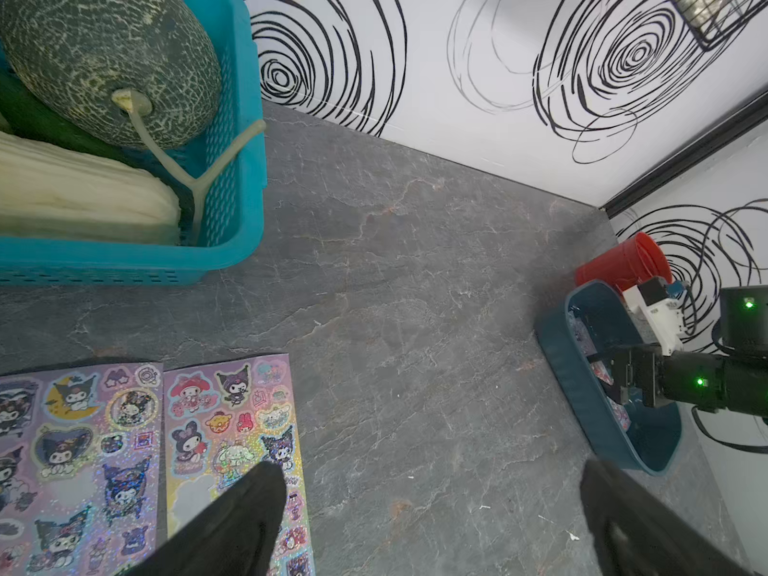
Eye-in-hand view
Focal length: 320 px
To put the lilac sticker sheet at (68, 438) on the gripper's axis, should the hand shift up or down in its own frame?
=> down
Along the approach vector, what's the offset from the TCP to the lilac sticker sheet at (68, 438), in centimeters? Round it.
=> 8 centimeters
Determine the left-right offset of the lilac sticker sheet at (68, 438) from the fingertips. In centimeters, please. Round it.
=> 23 centimeters to the left
